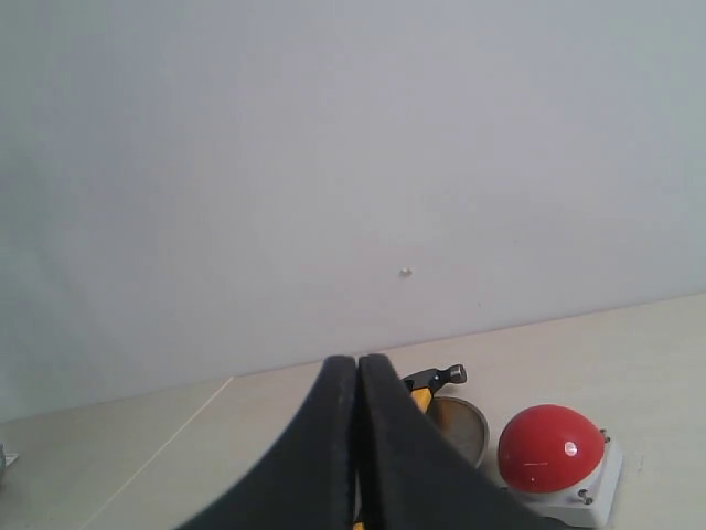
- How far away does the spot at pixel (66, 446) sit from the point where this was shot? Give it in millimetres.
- 1260 mm
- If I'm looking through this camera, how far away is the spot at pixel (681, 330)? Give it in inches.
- 23.8 in
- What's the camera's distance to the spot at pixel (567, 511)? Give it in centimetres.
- 43.7 cm
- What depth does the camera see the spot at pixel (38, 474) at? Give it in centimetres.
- 118.5 cm
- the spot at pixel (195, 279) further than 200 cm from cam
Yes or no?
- no
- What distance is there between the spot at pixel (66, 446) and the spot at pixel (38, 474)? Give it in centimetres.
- 8.5 cm
